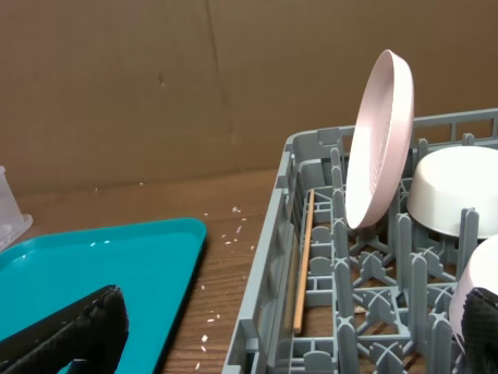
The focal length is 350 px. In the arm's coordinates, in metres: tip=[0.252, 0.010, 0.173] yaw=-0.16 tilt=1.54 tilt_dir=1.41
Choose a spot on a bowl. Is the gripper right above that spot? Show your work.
Bowl: pixel (469, 177)
Where the gripper would land: below the picture
Gap right in the picture ≈ 0.146 m
Gap up in the picture ≈ 0.217 m
Picture right, in the arm's axes = (cos(yaw), sin(yaw)) = (cos(-0.16), sin(-0.16)) = (0.987, -0.159)
Picture up, in the arm's axes = (-sin(yaw), cos(yaw)) = (0.159, 0.987)
Move = gap right × picture right + gap up × picture up = 0.146 × (0.987, -0.159) + 0.217 × (0.159, 0.987) = (0.179, 0.191) m
Goal = tip + move = (0.252, 0.010) + (0.179, 0.191) = (0.431, 0.201) m
Length of the move = √(0.179² + 0.191²) = 0.262 m
Lined up (within 0.02 m)? 0.262 ≥ 0.02, so no
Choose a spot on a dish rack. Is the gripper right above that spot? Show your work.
Dish rack: pixel (387, 266)
Where the gripper would land: below the picture
Gap right in the picture ≈ 0.069 m
Gap up in the picture ≈ 0.214 m
Picture right, in the arm's axes = (cos(yaw), sin(yaw)) = (cos(-0.16), sin(-0.16)) = (0.987, -0.159)
Picture up, in the arm's axes = (-sin(yaw), cos(yaw)) = (0.159, 0.987)
Move = gap right × picture right + gap up × picture up = 0.069 × (0.987, -0.159) + 0.214 × (0.159, 0.987) = (0.102, 0.200) m
Goal = tip + move = (0.252, 0.010) + (0.102, 0.200) = (0.354, 0.210) m
Length of the move = √(0.102² + 0.200²) = 0.225 m
Lined up (within 0.02 m)? 0.225 ≥ 0.02, so no
